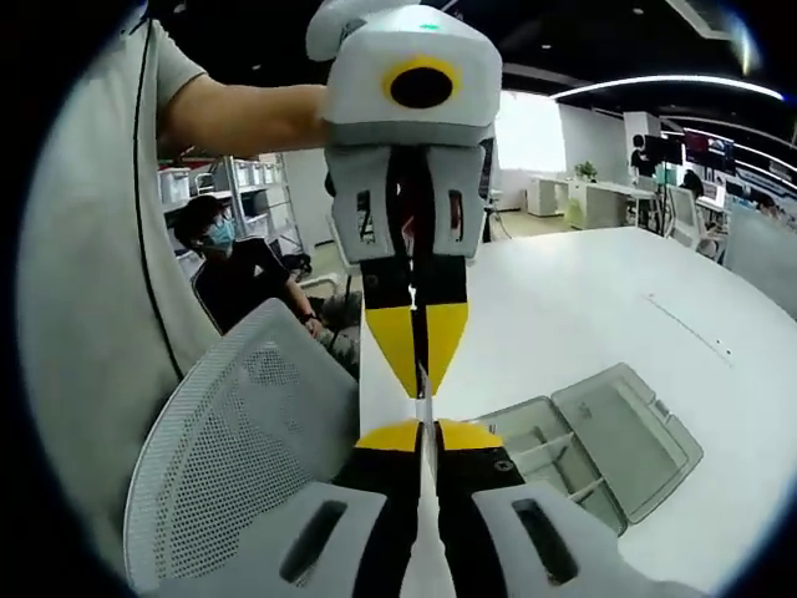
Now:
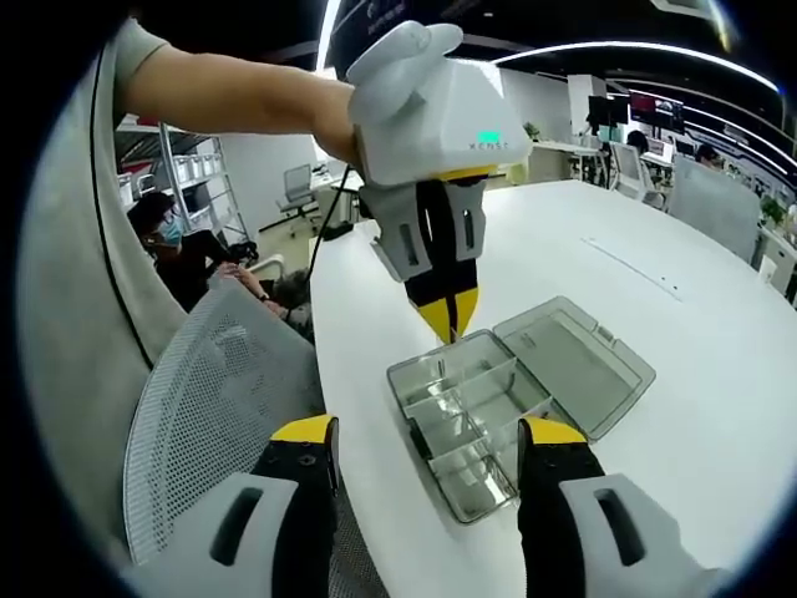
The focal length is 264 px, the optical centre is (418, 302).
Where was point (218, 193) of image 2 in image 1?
[277, 202]
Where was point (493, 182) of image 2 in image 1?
[551, 223]
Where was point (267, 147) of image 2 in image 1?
hidden
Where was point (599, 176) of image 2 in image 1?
[654, 221]
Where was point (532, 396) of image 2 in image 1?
[582, 474]
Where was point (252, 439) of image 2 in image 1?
[274, 474]
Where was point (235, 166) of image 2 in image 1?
[297, 178]
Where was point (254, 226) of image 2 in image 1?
[310, 240]
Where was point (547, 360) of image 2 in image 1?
[601, 434]
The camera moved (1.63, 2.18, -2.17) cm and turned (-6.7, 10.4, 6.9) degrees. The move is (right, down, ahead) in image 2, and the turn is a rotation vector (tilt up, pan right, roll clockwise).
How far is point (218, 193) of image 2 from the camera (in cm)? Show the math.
Same point in image 1: (277, 202)
Lens distortion: too large to triangulate
Depth ≈ 226.3 cm
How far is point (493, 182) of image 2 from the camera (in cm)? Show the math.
Same point in image 1: (551, 223)
Lens distortion: too large to triangulate
Depth ≈ 387.0 cm
